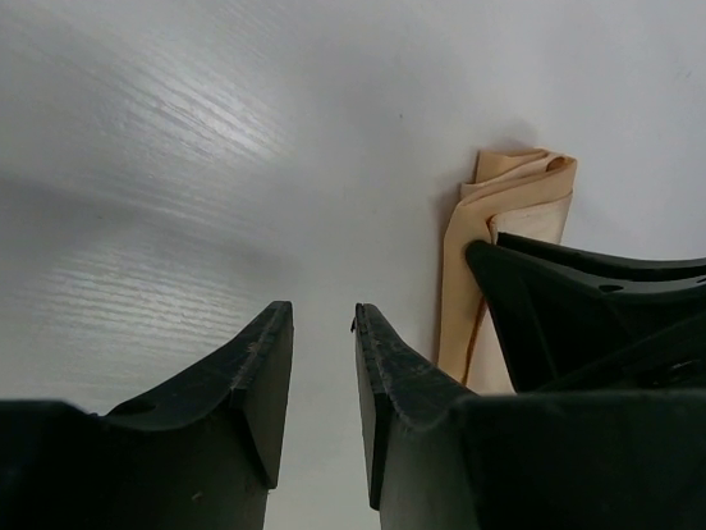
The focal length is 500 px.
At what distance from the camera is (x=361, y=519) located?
1.043 ft

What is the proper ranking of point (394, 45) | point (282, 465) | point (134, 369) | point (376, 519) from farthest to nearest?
point (282, 465) → point (394, 45) → point (134, 369) → point (376, 519)

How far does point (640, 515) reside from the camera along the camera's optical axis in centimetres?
3.0

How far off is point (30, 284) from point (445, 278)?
0.193m

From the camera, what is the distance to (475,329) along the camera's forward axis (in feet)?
0.914

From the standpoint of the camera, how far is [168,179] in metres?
0.169

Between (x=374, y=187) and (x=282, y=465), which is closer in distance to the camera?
(x=374, y=187)

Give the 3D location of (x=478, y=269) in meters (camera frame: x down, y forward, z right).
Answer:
(0.002, 0.253, 0.063)

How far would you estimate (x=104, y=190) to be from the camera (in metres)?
0.157

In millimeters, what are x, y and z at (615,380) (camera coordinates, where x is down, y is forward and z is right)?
(44, 191, 100)

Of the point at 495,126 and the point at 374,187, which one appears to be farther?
the point at 495,126

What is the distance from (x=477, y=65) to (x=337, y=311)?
13.8cm

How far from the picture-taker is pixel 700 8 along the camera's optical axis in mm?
370

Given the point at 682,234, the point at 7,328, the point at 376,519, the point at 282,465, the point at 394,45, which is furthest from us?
the point at 682,234

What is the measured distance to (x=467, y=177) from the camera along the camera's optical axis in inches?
10.52

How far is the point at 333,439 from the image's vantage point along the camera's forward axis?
273 millimetres

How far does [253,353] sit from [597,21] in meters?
0.302

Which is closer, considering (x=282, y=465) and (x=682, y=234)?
(x=282, y=465)

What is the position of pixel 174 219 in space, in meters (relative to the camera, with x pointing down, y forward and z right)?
(-0.016, 0.175, -0.063)

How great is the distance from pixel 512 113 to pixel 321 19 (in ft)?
0.438

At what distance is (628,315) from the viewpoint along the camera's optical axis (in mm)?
191

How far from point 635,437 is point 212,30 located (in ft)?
0.553

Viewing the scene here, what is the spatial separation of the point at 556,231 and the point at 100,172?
23.3cm
